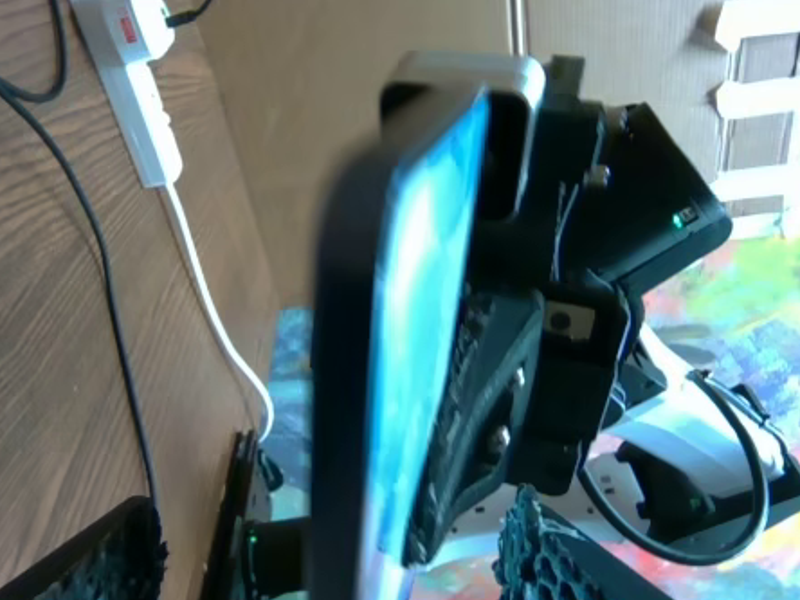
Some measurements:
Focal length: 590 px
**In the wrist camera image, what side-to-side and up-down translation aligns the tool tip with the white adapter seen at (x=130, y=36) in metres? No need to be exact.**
left 0.16, up 0.07

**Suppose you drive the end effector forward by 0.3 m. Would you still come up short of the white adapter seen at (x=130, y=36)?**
yes

